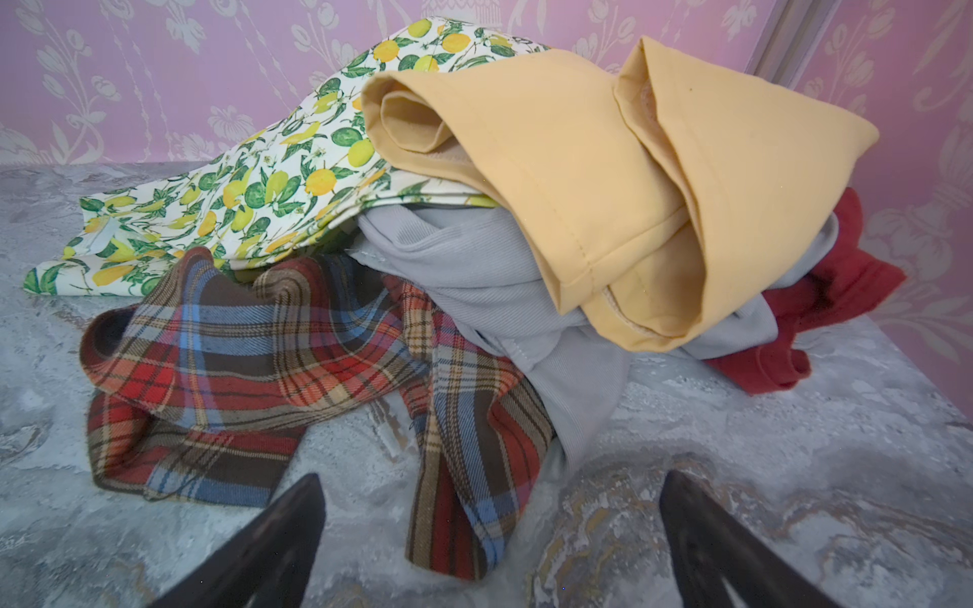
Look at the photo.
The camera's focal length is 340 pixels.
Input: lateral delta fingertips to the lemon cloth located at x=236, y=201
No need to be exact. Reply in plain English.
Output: Taken left-right from the claw, the lemon cloth located at x=236, y=201 is located 19 cm left.
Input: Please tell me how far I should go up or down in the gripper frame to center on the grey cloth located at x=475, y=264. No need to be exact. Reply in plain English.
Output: The up/down offset of the grey cloth located at x=475, y=264 from the tool axis, in the tool frame, is 4 cm up.
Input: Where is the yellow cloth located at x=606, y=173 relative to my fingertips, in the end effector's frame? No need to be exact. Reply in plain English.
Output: The hand-frame displacement from the fingertips to the yellow cloth located at x=606, y=173 is 5 cm right, 7 cm up and 7 cm forward.
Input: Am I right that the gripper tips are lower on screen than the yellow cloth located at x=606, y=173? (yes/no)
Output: Yes.
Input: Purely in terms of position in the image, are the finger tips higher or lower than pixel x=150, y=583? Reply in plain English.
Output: The finger tips are higher in the image.
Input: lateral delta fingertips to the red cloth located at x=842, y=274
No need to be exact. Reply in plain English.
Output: Taken left-right from the claw, the red cloth located at x=842, y=274 is located 19 cm right.
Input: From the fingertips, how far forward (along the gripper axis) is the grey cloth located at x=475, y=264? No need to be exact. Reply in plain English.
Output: In the gripper's forward direction, the gap from the tips to the grey cloth located at x=475, y=264 measures 7 cm.
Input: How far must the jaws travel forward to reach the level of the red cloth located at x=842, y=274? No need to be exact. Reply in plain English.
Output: Along the tool axis, the red cloth located at x=842, y=274 sits beyond the tool tip by 10 cm.
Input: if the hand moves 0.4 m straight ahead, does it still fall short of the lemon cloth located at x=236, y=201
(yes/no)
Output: no
